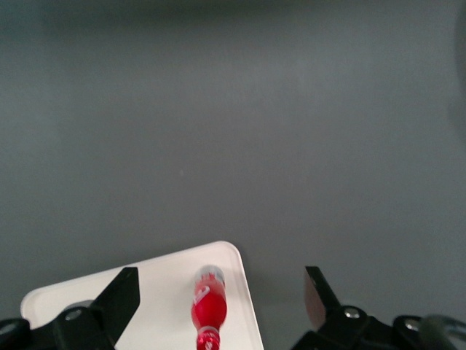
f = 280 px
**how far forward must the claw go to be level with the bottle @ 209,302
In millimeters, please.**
That'd be 228 mm.

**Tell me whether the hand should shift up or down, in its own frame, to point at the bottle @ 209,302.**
You'd move down.

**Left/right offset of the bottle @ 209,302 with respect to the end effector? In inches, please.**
Maybe 1.2 in to the left.

